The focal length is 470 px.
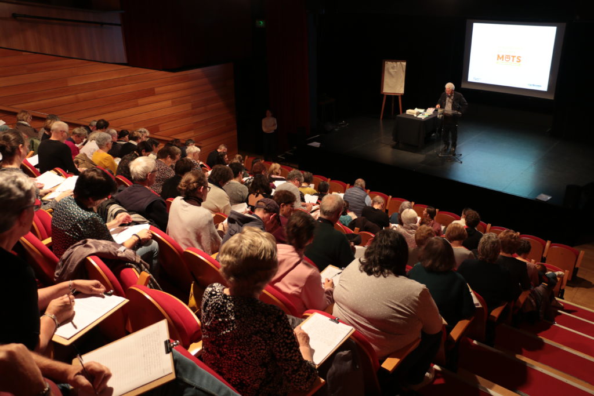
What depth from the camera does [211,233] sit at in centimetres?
323

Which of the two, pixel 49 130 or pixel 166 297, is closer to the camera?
pixel 166 297

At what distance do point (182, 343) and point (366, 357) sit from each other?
2.72 ft

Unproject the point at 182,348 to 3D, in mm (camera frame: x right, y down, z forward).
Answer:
(-404, 530, 1657)

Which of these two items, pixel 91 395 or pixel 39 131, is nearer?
pixel 91 395

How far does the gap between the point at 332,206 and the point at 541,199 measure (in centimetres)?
482

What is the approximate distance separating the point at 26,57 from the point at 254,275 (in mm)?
7535

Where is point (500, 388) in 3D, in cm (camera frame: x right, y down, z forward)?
(118, 110, 273)

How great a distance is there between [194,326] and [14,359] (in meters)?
0.96

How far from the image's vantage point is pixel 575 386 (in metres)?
3.00

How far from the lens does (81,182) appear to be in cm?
250

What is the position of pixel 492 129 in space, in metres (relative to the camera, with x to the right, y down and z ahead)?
(4.24, -1.50, 10.20)

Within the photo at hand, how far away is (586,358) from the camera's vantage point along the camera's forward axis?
3.61m

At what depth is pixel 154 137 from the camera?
8945 millimetres

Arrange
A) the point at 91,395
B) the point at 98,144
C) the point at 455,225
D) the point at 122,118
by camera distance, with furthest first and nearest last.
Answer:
the point at 122,118
the point at 98,144
the point at 455,225
the point at 91,395

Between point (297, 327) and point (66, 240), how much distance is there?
1.38 m

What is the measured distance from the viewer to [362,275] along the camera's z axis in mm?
2361

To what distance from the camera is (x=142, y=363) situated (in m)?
1.58

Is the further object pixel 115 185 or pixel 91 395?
pixel 115 185

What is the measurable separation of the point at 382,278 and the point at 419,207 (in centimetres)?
480

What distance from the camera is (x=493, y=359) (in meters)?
3.22

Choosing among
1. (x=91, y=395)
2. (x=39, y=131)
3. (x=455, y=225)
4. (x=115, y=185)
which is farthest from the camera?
(x=39, y=131)

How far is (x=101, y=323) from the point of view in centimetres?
238
